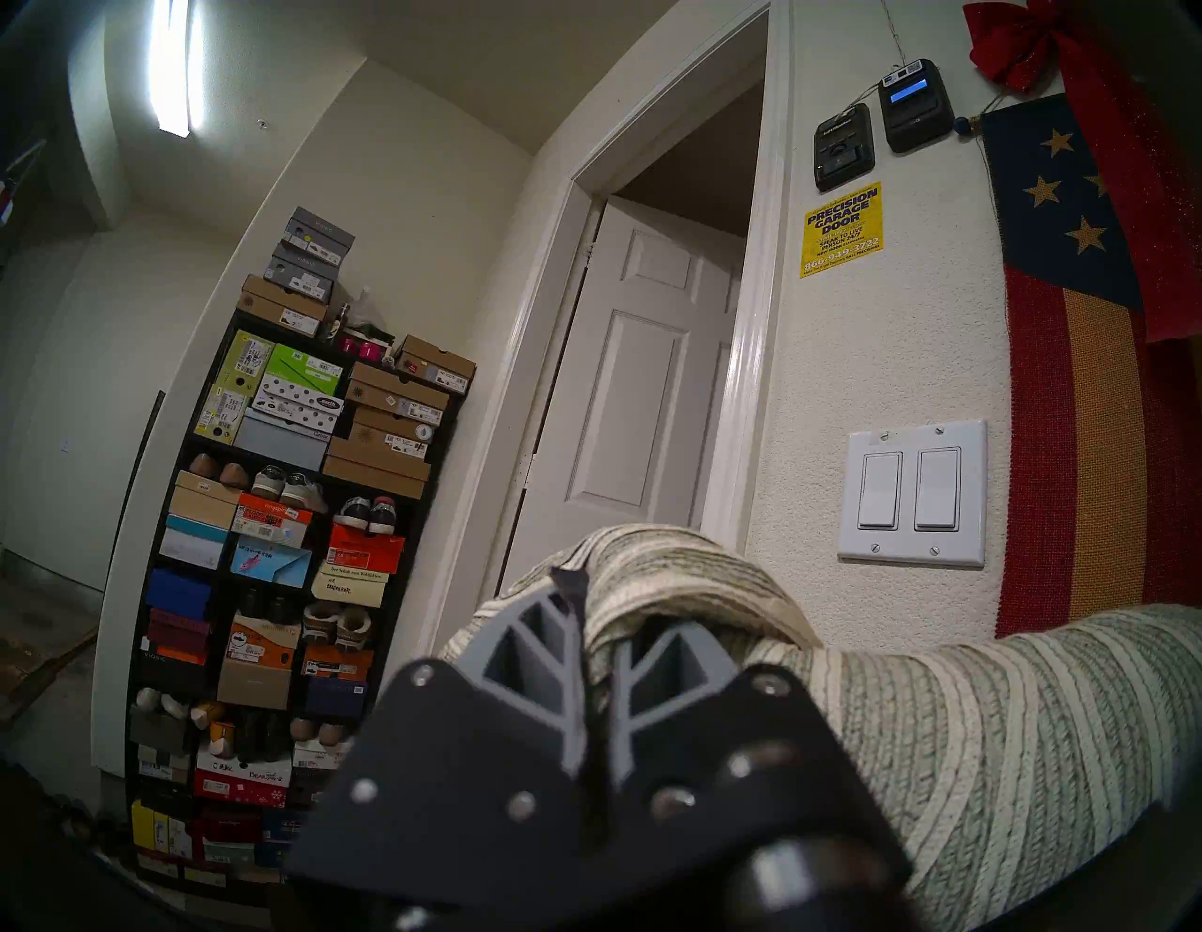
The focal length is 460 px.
Width-wise, the light switch at (909, 496) comes in at 11.1 centimetres.
In camera coordinates, the light switch at (909, 496) has a depth of 34.3 centimetres.
